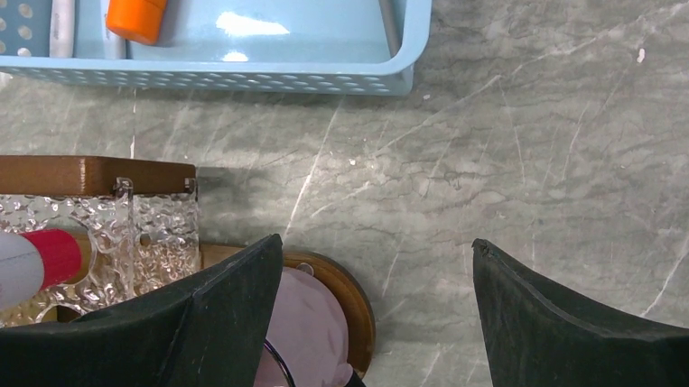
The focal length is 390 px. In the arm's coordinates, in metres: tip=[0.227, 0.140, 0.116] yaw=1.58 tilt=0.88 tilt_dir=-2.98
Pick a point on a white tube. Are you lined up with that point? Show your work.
White tube: at (62, 13)
Going straight down, the gripper lands at: (411, 224)
Offset right in the image ≈ -0.249 m
Offset up in the image ≈ 0.149 m
Image right, in the arm's axes = (cos(yaw), sin(yaw)) = (cos(1.58), sin(1.58)) = (-0.009, 1.000)
Image up, in the arm's axes = (-sin(yaw), cos(yaw)) = (-1.000, -0.009)
Move = offset right · image right + offset up · image up = -0.249 · (-0.009, 1.000) + 0.149 · (-1.000, -0.009) = (-0.147, -0.250) m
New position = tip + move = (0.227, 0.140) + (-0.147, -0.250) = (0.080, -0.110) m
Length of the move = √((-0.147)² + (-0.250)²) = 0.290 m
Lined up (within 0.02 m)? 0.290 ≥ 0.02, so no
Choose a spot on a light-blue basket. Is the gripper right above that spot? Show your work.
Light-blue basket: at (325, 65)
Going straight down, the gripper lands at: (411, 224)
Offset right in the image ≈ -0.027 m
Offset up in the image ≈ 0.077 m
Image right, in the arm's axes = (cos(yaw), sin(yaw)) = (cos(1.58), sin(1.58)) = (-0.009, 1.000)
Image up, in the arm's axes = (-sin(yaw), cos(yaw)) = (-1.000, -0.009)
Move = offset right · image right + offset up · image up = -0.027 · (-0.009, 1.000) + 0.077 · (-1.000, -0.009) = (-0.077, -0.028) m
New position = tip + move = (0.227, 0.140) + (-0.077, -0.028) = (0.150, 0.112) m
Length of the move = √((-0.077)² + (-0.028)²) = 0.082 m
Lined up (within 0.02 m)? 0.082 ≥ 0.02, so no
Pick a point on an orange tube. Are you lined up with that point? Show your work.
Orange tube: at (131, 6)
Going straight down, the gripper lands at: (411, 224)
Offset right in the image ≈ -0.175 m
Offset up in the image ≈ 0.140 m
Image right, in the arm's axes = (cos(yaw), sin(yaw)) = (cos(1.58), sin(1.58)) = (-0.009, 1.000)
Image up, in the arm's axes = (-sin(yaw), cos(yaw)) = (-1.000, -0.009)
Move = offset right · image right + offset up · image up = -0.175 · (-0.009, 1.000) + 0.140 · (-1.000, -0.009) = (-0.138, -0.176) m
New position = tip + move = (0.227, 0.140) + (-0.138, -0.176) = (0.089, -0.036) m
Length of the move = √((-0.138)² + (-0.176)²) = 0.224 m
Lined up (within 0.02 m)? 0.224 ≥ 0.02, so no
